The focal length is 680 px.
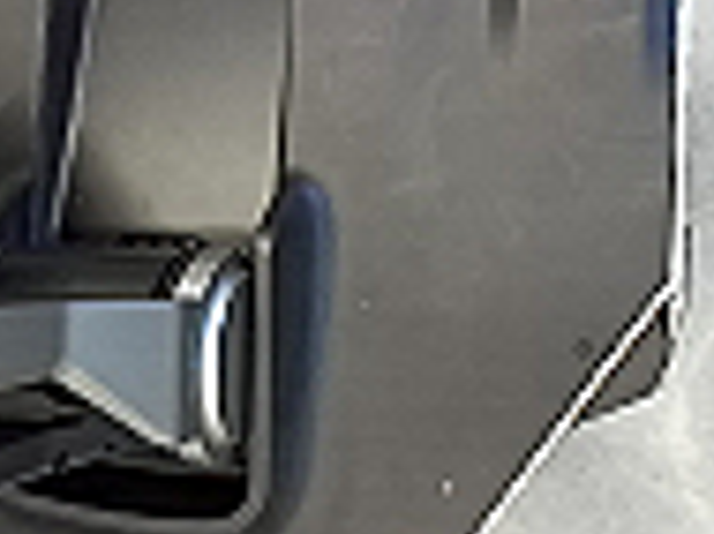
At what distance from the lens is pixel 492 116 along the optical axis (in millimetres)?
398

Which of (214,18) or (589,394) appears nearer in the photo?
(589,394)

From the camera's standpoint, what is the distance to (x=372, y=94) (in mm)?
415

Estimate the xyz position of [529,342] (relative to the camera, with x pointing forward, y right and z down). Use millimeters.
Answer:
(382, 94, 42)

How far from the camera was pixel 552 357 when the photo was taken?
378 mm

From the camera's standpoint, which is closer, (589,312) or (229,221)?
(589,312)

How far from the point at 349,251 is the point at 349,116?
8.3 cm

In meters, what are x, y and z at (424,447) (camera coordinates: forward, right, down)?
(0.385, 0.038, 0.102)

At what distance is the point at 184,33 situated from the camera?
49.1 centimetres

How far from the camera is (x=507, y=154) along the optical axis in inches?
15.51

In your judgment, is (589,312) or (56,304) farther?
(589,312)

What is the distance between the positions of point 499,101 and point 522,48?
32 mm

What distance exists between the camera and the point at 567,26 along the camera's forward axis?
1.287 ft

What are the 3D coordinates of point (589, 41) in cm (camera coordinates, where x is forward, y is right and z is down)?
(38.9, 12.7, -12.4)

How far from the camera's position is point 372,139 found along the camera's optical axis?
0.41 m

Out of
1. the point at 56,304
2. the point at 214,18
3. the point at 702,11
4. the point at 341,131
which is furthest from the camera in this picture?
the point at 702,11

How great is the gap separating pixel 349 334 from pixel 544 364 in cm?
10.9

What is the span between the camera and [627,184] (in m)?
0.38

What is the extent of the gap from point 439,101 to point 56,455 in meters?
0.28

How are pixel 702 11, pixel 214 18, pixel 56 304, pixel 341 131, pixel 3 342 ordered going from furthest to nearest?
pixel 702 11 → pixel 214 18 → pixel 341 131 → pixel 56 304 → pixel 3 342

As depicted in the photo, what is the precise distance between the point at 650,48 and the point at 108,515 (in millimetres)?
414

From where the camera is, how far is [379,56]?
41.6 cm

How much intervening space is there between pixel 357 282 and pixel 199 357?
11.4cm
